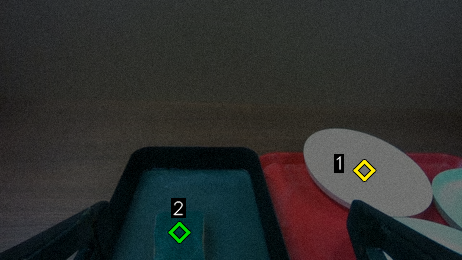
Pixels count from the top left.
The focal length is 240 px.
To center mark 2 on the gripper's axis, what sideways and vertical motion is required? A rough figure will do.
Left by 5 centimeters and down by 13 centimeters.
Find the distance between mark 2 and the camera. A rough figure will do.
24 centimeters.
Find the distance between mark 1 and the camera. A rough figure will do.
39 centimeters.
